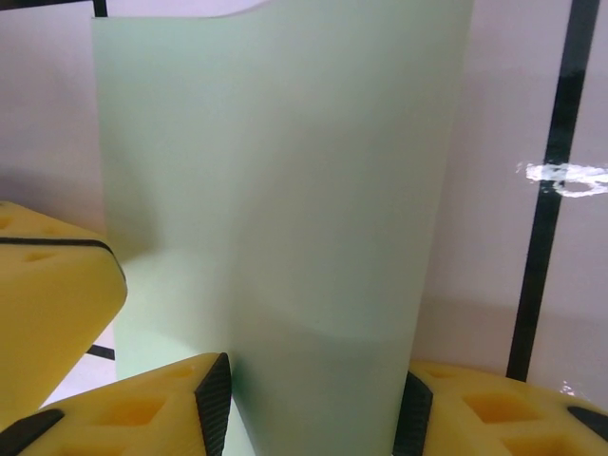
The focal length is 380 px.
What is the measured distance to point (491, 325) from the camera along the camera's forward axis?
71 millimetres

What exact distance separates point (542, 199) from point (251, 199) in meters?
0.054

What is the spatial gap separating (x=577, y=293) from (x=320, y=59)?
61 millimetres

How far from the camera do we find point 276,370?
8.4cm

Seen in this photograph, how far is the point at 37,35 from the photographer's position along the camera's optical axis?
88mm

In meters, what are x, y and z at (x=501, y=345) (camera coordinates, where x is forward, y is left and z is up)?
(0.072, -0.038, -0.022)

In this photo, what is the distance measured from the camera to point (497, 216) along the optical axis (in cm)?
6.6

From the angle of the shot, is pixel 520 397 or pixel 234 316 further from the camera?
pixel 234 316

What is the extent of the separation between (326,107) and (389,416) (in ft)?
0.210

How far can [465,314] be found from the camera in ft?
0.238

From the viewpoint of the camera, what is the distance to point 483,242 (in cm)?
6.8

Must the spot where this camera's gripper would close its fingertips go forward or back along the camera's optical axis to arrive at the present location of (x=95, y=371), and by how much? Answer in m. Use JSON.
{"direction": "forward", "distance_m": 0.025}

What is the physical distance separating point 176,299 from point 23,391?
0.036 meters

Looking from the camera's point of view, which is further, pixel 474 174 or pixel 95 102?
pixel 95 102

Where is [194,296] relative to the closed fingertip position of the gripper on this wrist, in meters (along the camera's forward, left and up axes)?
(0.002, 0.030, 0.018)

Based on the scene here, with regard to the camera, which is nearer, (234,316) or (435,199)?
(435,199)

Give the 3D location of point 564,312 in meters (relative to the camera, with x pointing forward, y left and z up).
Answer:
(0.067, -0.047, -0.014)

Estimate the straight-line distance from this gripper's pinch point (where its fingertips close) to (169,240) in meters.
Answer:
0.048

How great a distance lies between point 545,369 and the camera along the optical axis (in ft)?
0.230

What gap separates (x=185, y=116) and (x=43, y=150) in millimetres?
45

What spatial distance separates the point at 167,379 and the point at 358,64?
0.070 metres

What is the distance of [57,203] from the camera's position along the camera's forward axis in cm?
10.1

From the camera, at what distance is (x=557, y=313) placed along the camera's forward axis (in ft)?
0.220

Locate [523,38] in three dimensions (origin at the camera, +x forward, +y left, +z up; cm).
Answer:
(5.8, -3.5, 3.0)

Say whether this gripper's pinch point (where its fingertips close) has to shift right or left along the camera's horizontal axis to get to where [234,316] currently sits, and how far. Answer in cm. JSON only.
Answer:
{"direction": "left", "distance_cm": 1.9}
